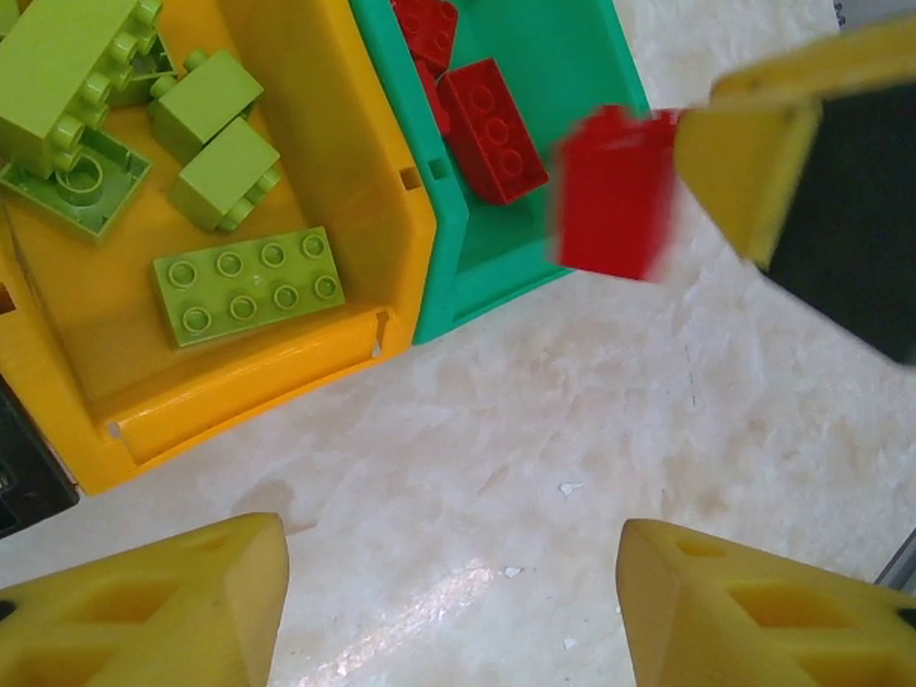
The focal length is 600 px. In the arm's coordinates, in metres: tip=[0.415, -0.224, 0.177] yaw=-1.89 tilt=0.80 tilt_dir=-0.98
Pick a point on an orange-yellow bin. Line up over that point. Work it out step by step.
Orange-yellow bin: pixel (68, 311)
Where the gripper would land: (229, 470)
Offset right in the picture ≈ -0.058 m
Offset up in the picture ≈ 0.055 m
Picture right, in the arm's axes = (cos(yaw), sin(yaw)) = (cos(-1.89), sin(-1.89)) = (-0.314, -0.949)
Picture up, in the arm's axes = (-sin(yaw), cos(yaw)) = (0.949, -0.314)
Move = offset right × picture right + offset up × picture up = -0.058 × (-0.314, -0.949) + 0.055 × (0.949, -0.314) = (0.070, 0.038) m
Goal = tip + move = (0.415, -0.224) + (0.070, 0.038) = (0.485, -0.186) m
Distance to move = √(0.070² + 0.038²) = 0.080 m
Lined up before moving (within 0.02 m)? 0.080 ≥ 0.02, so no
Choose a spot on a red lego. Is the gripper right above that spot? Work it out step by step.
Red lego: pixel (493, 148)
Where the gripper would land: (229, 470)
Offset right in the picture ≈ 0.103 m
Offset up in the picture ≈ 0.146 m
Picture right, in the arm's axes = (cos(yaw), sin(yaw)) = (cos(-1.89), sin(-1.89)) = (-0.314, -0.949)
Picture up, in the arm's axes = (-sin(yaw), cos(yaw)) = (0.949, -0.314)
Move = offset right × picture right + offset up × picture up = 0.103 × (-0.314, -0.949) + 0.146 × (0.949, -0.314) = (0.106, -0.144) m
Goal = tip + move = (0.415, -0.224) + (0.106, -0.144) = (0.521, -0.368) m
Distance to move = √(0.106² + (-0.144)²) = 0.179 m
Lined up (within 0.02 m)? 0.179 ≥ 0.02, so no
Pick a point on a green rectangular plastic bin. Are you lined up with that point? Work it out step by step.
Green rectangular plastic bin: pixel (546, 20)
Where the gripper would land: (229, 470)
Offset right in the picture ≈ 0.110 m
Offset up in the picture ≈ 0.196 m
Picture right, in the arm's axes = (cos(yaw), sin(yaw)) = (cos(-1.89), sin(-1.89)) = (-0.314, -0.949)
Picture up, in the arm's axes = (-sin(yaw), cos(yaw)) = (0.949, -0.314)
Move = offset right × picture right + offset up × picture up = 0.110 × (-0.314, -0.949) + 0.196 × (0.949, -0.314) = (0.151, -0.166) m
Goal = tip + move = (0.415, -0.224) + (0.151, -0.166) = (0.566, -0.390) m
Distance to move = √(0.151² + (-0.166)²) = 0.224 m
Lined up (within 0.02 m)? 0.224 ≥ 0.02, so no
